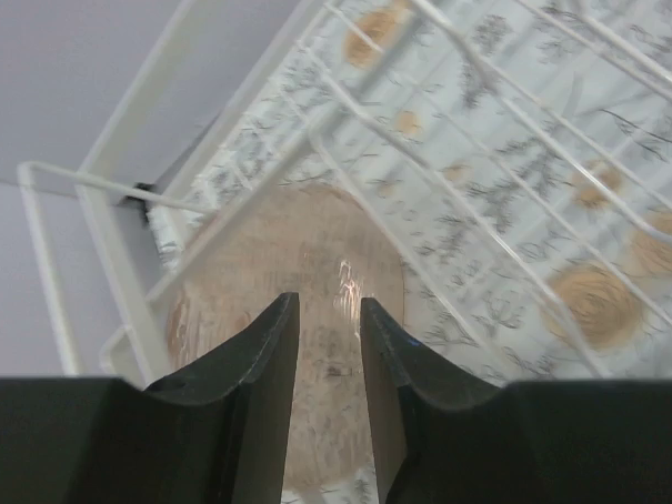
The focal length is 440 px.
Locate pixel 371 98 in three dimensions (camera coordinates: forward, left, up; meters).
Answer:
(0.271, -0.022, 0.096)

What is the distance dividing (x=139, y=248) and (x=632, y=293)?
387 mm

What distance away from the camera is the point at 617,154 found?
194mm

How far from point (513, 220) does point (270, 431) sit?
17.2cm

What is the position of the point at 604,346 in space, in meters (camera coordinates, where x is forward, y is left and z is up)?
(0.187, -0.116, -0.041)

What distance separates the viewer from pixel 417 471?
2.33 inches

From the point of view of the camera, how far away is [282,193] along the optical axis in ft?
0.98

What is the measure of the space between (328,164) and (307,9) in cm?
12.8

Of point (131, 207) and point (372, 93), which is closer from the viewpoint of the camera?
point (372, 93)

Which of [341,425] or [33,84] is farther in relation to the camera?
[33,84]

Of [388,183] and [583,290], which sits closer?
[583,290]

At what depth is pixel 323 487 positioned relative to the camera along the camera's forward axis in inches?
9.91

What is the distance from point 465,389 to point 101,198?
0.23m

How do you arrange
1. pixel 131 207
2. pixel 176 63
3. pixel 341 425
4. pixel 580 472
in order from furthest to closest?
pixel 131 207 → pixel 341 425 → pixel 176 63 → pixel 580 472

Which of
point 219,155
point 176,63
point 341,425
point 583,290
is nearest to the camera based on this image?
point 583,290

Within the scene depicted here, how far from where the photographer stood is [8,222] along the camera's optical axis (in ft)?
1.07

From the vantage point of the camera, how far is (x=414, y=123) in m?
0.25

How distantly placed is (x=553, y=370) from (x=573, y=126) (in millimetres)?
115

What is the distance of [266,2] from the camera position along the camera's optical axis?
30.6 cm

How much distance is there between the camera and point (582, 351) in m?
0.19

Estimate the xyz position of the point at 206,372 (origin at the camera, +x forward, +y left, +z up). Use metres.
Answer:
(0.081, 0.024, -0.023)

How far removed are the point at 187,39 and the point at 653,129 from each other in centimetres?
21.8

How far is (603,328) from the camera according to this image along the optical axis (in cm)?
18.8
